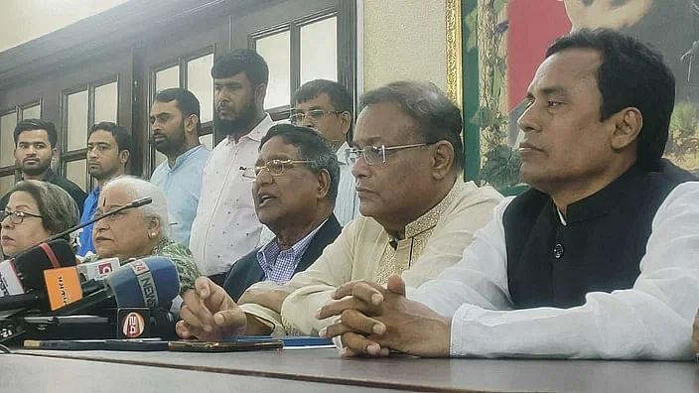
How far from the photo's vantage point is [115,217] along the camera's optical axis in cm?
325

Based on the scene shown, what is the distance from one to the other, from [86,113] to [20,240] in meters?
2.57

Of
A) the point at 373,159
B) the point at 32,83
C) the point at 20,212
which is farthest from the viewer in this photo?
the point at 32,83

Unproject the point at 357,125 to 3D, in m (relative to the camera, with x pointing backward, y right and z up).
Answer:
(-2.49, 0.02, 0.19)

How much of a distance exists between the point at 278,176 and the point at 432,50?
87 centimetres

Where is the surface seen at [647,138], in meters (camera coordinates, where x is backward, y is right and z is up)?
(-1.74, 0.56, 0.11)

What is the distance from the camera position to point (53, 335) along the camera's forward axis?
6.68 feet

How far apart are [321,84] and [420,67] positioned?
1.32 feet

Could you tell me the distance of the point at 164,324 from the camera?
211 cm

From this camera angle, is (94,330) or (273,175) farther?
(273,175)

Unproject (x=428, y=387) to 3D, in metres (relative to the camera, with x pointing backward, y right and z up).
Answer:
(-0.80, 0.07, -0.16)

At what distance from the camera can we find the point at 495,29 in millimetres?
3193

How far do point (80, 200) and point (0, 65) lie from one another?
188 centimetres

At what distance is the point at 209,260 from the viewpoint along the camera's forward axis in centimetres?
387

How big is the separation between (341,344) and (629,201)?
58 centimetres

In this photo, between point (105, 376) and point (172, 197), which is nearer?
point (105, 376)

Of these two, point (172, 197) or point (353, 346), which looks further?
point (172, 197)

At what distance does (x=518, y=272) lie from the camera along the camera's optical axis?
1775 mm

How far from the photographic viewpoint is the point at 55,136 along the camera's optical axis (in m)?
5.93

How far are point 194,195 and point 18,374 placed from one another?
3245 millimetres

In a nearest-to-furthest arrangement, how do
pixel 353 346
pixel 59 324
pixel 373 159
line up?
pixel 353 346, pixel 59 324, pixel 373 159

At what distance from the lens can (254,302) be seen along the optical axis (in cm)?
249

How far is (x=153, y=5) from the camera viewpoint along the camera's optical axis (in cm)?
530
